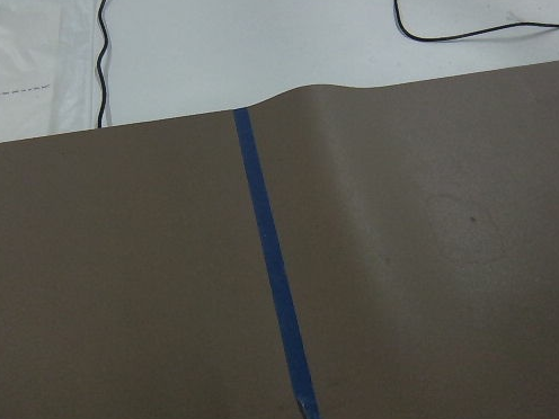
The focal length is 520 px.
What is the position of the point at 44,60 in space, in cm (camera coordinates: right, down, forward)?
(-24.5, -15.6, 53.9)

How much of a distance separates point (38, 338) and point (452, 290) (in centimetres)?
22.4

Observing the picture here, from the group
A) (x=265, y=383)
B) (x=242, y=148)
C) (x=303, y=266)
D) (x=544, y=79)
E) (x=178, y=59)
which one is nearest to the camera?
(x=265, y=383)

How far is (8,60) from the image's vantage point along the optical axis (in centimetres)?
53.9

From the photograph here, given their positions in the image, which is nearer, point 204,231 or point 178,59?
point 204,231

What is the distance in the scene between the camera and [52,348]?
26.8 centimetres

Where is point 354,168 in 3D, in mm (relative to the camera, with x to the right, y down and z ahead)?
(47, -26, 336)

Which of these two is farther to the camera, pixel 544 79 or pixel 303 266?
pixel 544 79

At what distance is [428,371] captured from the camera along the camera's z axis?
265mm

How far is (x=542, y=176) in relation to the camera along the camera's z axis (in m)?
0.334

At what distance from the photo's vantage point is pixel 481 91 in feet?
1.226

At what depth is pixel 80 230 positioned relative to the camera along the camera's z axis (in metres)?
0.308

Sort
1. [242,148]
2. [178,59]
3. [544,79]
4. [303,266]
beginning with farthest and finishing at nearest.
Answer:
[178,59] → [544,79] → [242,148] → [303,266]

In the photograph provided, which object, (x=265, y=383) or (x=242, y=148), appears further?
(x=242, y=148)

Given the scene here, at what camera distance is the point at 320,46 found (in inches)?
22.13

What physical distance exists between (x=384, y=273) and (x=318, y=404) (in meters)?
0.082

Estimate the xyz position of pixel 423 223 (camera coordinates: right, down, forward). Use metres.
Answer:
(0.085, 0.008, 0.314)

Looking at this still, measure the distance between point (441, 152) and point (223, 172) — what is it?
0.461 ft

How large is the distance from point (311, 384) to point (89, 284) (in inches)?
5.26

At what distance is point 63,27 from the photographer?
56.9 centimetres

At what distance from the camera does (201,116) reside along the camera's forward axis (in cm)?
35.9

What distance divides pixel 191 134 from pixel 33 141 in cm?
10.6

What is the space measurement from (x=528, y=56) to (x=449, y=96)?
0.251 m
